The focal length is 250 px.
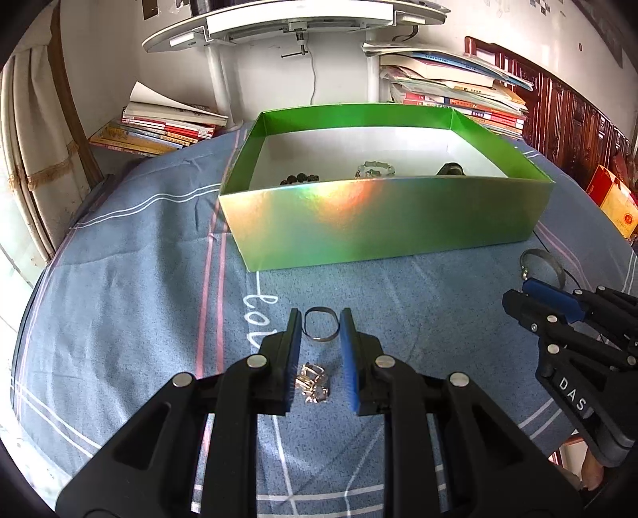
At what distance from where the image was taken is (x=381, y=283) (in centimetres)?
17.4

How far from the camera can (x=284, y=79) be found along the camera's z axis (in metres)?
0.479

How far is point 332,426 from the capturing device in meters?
0.110

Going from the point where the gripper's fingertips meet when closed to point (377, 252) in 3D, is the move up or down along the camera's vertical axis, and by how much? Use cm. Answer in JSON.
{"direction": "up", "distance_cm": 3.5}

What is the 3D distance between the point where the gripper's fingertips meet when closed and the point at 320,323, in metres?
0.028

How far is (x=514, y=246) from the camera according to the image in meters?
0.184

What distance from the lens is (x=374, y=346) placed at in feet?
0.299

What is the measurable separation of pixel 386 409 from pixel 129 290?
23.7 cm

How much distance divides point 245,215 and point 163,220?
16.9 cm

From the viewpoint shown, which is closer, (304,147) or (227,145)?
(304,147)

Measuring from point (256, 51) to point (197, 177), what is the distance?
37.2 centimetres

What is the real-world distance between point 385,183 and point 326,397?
0.128m

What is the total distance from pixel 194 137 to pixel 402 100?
0.419m

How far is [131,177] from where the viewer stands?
37.3cm

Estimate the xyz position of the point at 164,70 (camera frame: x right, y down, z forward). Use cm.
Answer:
(-37.4, -44.3, 37.9)

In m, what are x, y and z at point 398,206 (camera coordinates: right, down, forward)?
(0.051, -0.030, 0.149)

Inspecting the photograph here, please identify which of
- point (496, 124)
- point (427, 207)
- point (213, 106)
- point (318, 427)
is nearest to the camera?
point (318, 427)

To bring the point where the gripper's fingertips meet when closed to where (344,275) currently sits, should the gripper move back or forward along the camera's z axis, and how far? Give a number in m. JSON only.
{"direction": "forward", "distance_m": 0.050}

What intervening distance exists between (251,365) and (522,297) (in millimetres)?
158

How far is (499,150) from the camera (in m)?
0.204

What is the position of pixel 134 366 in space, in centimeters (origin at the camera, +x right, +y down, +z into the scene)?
(-14.0, 8.7, 13.2)

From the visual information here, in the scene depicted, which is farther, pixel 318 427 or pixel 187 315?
pixel 187 315

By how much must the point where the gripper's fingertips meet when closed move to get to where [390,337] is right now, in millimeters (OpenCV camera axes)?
(46, 19, 14)

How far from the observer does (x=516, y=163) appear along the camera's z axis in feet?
0.592

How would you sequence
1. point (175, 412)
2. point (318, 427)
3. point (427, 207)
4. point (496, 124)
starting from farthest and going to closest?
point (496, 124) > point (427, 207) > point (318, 427) > point (175, 412)

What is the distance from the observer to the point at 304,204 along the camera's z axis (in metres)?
0.143

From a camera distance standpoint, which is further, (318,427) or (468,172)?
(468,172)
